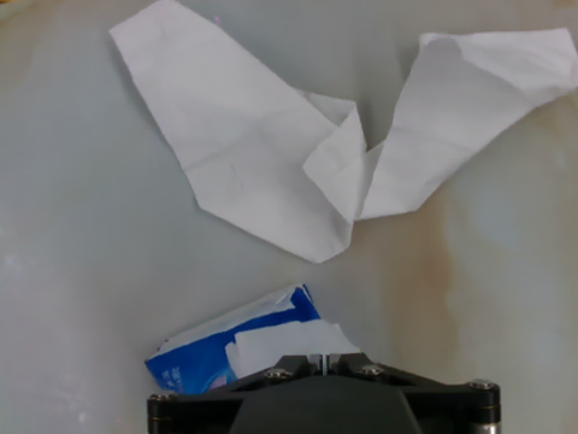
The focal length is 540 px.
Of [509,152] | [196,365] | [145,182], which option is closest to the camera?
[196,365]

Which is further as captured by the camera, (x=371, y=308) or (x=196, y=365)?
(x=371, y=308)

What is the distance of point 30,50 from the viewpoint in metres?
0.359

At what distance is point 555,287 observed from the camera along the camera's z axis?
325 mm

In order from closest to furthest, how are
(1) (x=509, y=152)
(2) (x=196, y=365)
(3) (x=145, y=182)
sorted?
(2) (x=196, y=365)
(1) (x=509, y=152)
(3) (x=145, y=182)

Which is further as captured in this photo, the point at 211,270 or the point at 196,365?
the point at 211,270

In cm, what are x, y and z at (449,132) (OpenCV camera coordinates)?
(9.4, -5.0, 31.2)

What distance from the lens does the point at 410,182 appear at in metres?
0.321

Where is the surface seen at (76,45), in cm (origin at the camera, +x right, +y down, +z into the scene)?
(-13.3, -10.8, 35.6)

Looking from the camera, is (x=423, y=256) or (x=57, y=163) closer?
(x=423, y=256)

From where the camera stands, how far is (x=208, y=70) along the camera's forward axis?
337mm

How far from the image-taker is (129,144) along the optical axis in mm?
353

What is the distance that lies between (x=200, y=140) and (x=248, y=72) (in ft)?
0.167

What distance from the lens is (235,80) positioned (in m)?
0.335

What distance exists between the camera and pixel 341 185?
321 millimetres

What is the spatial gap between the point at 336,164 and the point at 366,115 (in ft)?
0.133

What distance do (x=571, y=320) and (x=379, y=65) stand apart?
0.196 meters

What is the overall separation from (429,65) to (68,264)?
0.253 m

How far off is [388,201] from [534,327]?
12.0cm

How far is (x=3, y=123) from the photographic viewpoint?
361mm

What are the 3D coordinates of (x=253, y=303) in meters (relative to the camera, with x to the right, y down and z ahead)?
(-0.022, 0.053, 0.334)

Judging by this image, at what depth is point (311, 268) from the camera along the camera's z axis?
0.341 meters

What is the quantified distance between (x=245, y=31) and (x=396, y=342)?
0.709 ft
